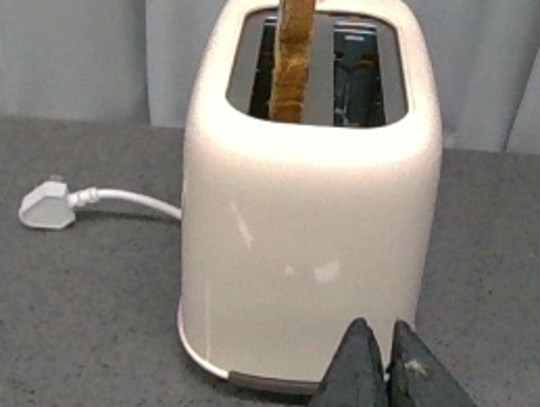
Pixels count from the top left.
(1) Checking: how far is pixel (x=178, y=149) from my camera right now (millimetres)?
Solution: 695 millimetres
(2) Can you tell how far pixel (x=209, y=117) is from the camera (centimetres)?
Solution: 40.0 centimetres
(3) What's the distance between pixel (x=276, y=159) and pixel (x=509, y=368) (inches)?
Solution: 8.6 inches
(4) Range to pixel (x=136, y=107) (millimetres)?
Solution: 729 millimetres
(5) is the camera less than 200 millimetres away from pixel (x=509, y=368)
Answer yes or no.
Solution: no
